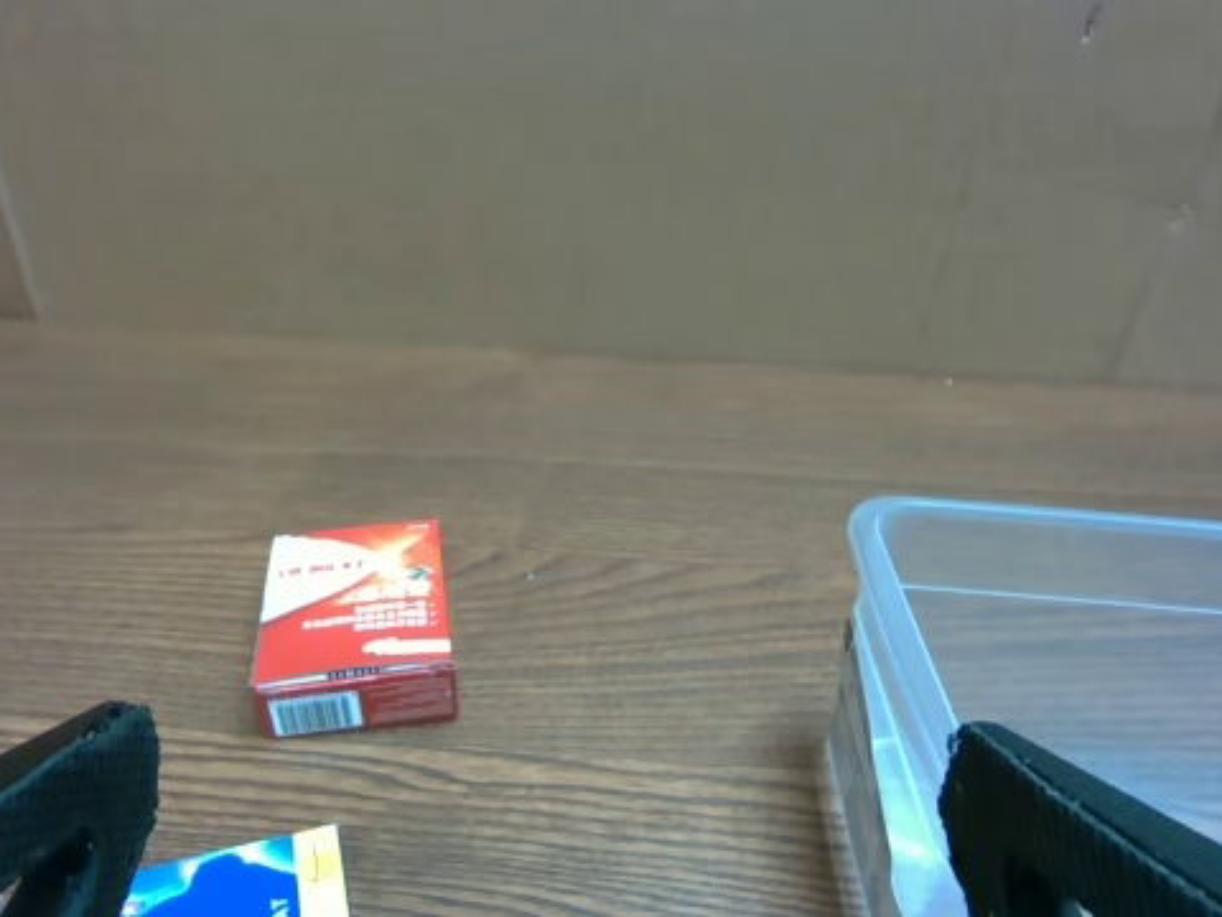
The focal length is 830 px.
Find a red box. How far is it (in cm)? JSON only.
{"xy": [355, 650], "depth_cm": 29.6}
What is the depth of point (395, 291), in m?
0.606
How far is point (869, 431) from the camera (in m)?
0.530
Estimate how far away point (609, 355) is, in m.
0.616
